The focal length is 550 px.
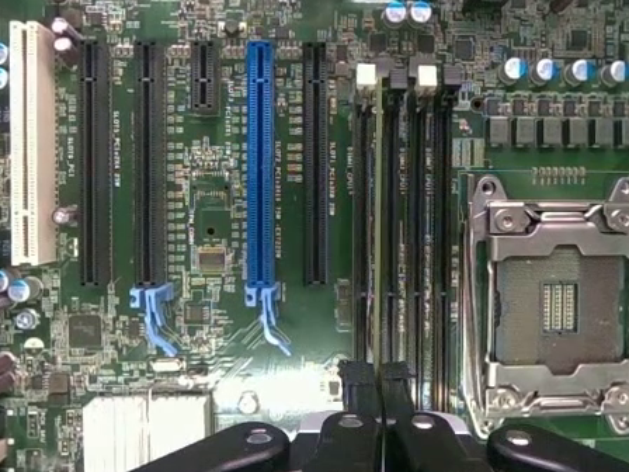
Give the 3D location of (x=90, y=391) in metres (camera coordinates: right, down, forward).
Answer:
(-0.085, 0.059, 0.219)

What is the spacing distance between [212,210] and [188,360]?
0.191ft

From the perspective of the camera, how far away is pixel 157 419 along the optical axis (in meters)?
0.212

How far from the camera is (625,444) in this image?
218 millimetres

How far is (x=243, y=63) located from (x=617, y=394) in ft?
0.635

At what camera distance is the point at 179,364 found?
0.217 m

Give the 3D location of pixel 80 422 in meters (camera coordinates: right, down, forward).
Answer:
(-0.089, 0.071, 0.220)

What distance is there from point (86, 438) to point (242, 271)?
0.082 metres

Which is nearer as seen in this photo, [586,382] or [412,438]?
[412,438]

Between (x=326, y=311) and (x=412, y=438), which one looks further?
(x=326, y=311)

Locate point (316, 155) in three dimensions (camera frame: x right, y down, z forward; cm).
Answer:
(0.1, -3.1, 20.9)

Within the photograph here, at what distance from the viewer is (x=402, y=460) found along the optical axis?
102 millimetres

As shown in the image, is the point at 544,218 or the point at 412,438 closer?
the point at 412,438

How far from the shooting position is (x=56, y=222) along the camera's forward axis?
20.4 centimetres

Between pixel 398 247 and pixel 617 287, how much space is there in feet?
0.290

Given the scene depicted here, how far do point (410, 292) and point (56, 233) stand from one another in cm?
13.5

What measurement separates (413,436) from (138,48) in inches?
6.52

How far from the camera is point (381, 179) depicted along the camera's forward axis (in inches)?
8.25

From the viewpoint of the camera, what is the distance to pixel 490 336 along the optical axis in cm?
21.0

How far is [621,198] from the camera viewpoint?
0.688ft

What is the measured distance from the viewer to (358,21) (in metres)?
0.207
